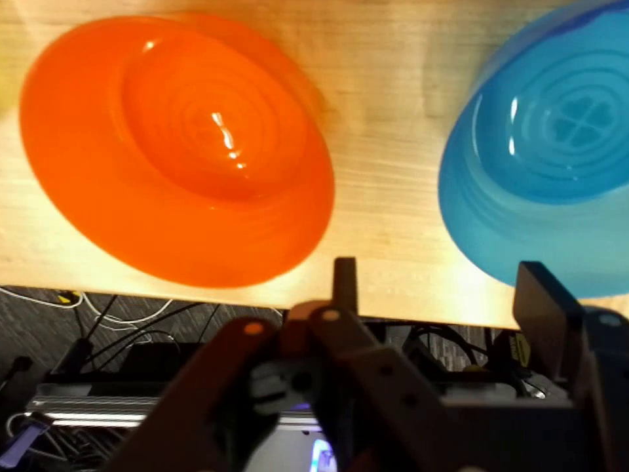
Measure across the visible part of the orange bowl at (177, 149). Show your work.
Real size ≈ 14.3 cm
Opposite edges: (27, 157), (325, 146)
Size in the image = √((325 - 27)² + (157 - 146)²) = 298 px
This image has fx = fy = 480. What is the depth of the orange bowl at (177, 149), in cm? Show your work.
Distance from the camera = focal length × real size / size in the image = 480 × 14.3 / 298 = 23.0 cm
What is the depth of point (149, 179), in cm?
24.6
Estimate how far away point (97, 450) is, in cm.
62.0
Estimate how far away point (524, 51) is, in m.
0.176
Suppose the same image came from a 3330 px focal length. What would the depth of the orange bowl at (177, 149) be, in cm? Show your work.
Distance from the camera = focal length × real size / size in the image = 3330 × 14.3 / 298 = 159.8 cm
